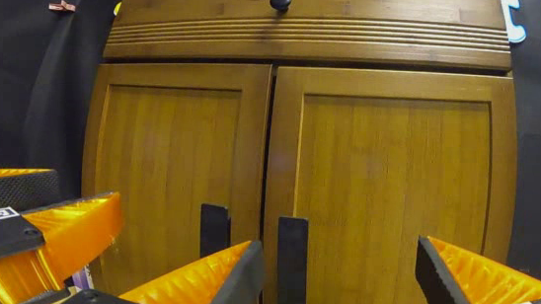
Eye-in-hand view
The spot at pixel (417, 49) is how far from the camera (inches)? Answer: 11.9
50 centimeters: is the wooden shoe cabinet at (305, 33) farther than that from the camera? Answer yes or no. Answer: No
